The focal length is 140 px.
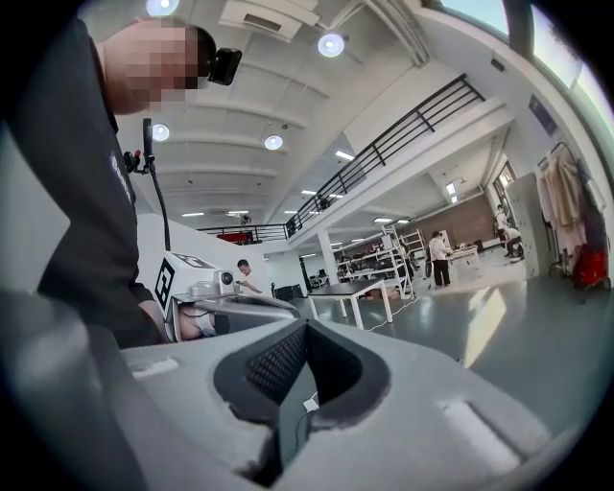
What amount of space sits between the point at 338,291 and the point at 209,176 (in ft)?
22.61

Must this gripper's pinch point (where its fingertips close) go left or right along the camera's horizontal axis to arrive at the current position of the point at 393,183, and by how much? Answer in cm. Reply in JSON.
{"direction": "right", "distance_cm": 175.6}

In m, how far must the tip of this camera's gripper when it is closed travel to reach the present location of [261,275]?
4.50

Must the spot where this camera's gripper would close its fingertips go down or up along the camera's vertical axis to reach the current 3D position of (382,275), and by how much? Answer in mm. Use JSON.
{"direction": "down", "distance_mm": 792}

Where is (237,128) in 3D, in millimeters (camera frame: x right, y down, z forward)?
(-2402, -3992, 3781)

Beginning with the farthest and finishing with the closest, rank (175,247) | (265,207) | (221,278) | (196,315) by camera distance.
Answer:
(265,207)
(175,247)
(221,278)
(196,315)

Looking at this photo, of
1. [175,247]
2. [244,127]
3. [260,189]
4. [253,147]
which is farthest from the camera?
[260,189]

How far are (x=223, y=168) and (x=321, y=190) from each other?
430.3cm

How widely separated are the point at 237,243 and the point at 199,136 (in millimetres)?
4176

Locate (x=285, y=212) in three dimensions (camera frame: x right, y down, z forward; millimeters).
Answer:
(-1512, -2201, 9124)

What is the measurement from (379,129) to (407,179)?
157.8 centimetres

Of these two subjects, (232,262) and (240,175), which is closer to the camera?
(232,262)

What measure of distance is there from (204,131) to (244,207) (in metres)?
5.06

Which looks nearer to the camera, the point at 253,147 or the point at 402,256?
the point at 402,256

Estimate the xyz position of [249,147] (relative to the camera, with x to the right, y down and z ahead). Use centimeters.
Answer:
(-229.7, -387.7, 478.0)

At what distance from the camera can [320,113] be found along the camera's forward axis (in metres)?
3.74

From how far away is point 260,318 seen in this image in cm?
10.8

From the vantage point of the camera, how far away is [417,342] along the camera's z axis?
4.147 ft

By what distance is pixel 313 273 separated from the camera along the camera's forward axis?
790.7cm

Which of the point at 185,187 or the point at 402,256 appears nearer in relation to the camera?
the point at 402,256

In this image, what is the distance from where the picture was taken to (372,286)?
6.460ft

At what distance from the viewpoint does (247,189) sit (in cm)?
697.5

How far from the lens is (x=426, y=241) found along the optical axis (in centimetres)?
593.9

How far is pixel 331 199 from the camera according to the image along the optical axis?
14.786ft

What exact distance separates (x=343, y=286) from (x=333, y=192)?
2829mm

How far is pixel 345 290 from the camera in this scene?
2.12 m

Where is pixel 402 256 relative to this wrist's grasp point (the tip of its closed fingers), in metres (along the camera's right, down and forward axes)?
(2.280, 0.189, 3.069)
